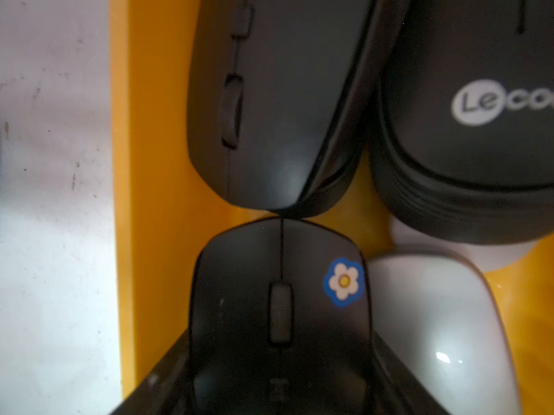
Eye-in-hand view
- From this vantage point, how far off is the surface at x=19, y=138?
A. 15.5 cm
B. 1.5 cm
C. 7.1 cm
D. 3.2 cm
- A
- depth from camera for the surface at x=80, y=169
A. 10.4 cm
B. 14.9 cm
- B
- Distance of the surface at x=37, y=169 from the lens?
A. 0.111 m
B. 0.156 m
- B
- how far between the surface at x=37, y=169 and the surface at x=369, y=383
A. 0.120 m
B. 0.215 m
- B
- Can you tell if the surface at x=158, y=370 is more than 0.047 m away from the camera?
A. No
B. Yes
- B
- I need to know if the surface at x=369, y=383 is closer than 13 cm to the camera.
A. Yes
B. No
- A
